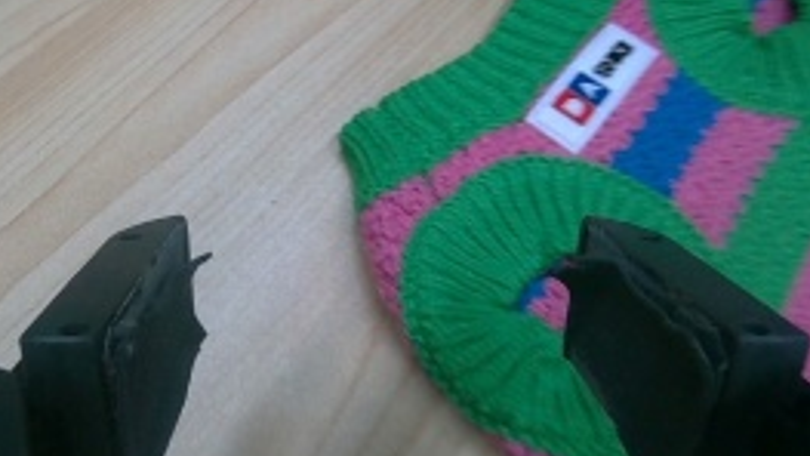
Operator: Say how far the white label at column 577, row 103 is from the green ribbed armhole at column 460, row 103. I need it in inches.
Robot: ~1 in
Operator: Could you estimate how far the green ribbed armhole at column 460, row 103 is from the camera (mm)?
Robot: Roughly 156 mm from the viewpoint.
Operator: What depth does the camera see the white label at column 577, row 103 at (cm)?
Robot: Estimated at 15 cm.
